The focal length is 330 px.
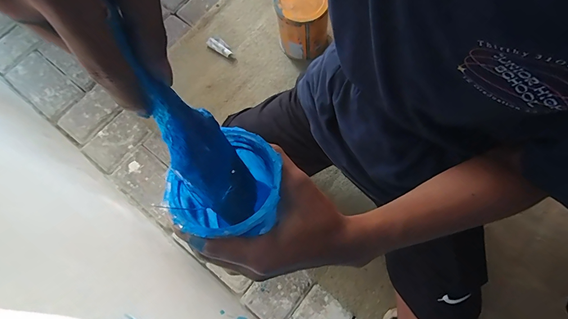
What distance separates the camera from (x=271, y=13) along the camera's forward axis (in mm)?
905

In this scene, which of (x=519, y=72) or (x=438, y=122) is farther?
(x=438, y=122)

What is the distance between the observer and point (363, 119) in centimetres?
44.9

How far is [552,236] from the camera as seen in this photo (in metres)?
0.68

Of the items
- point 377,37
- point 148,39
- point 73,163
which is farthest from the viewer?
point 73,163

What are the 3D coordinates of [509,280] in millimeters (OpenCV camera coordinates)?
(500, 267, 692)

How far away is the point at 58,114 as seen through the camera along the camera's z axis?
89.7cm

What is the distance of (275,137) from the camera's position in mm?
548

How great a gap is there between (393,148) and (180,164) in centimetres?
30.1

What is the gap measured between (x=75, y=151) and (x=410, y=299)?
80.8 cm

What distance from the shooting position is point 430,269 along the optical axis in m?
0.51

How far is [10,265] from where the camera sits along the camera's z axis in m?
0.38

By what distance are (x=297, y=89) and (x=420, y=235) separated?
13.83 inches

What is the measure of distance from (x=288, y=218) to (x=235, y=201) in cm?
4.5

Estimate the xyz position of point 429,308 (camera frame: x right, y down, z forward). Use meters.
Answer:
(0.232, 0.235, 0.508)

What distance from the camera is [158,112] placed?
213 millimetres

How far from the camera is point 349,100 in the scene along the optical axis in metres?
0.46

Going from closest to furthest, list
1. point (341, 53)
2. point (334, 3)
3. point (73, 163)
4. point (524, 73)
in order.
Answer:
point (524, 73) → point (334, 3) → point (341, 53) → point (73, 163)

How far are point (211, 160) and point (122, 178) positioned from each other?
68.0cm

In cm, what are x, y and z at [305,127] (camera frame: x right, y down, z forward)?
(3.7, -5.4, 54.4)

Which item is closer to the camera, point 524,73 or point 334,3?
point 524,73
